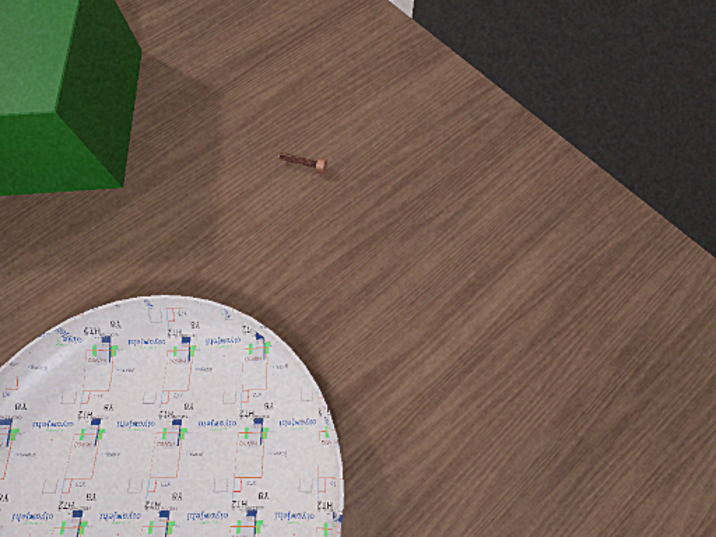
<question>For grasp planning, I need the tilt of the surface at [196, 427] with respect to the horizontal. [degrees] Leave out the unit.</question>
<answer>0</answer>
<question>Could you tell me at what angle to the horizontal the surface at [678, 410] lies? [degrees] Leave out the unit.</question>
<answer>0</answer>
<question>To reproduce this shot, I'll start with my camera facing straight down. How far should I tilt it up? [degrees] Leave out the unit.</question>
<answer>22</answer>
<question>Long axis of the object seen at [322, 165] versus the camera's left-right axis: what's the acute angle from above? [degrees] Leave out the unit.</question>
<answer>16</answer>
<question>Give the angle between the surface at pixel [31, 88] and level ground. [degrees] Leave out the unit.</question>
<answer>0</answer>
